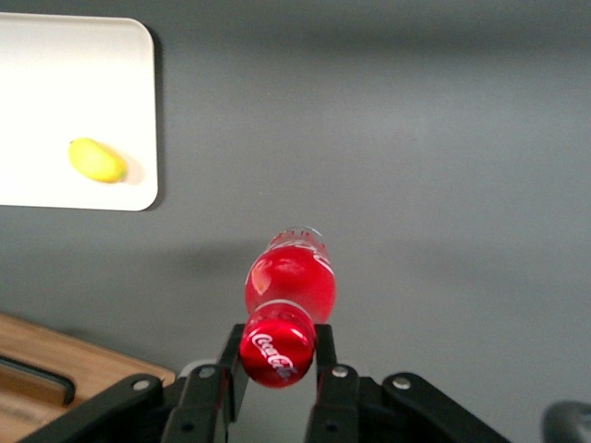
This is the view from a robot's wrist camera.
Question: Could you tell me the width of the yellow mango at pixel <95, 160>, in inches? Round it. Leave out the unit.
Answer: 2

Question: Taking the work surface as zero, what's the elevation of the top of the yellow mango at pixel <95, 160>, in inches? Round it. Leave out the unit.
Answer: 2

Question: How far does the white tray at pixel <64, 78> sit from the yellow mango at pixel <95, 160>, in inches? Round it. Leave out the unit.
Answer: 5

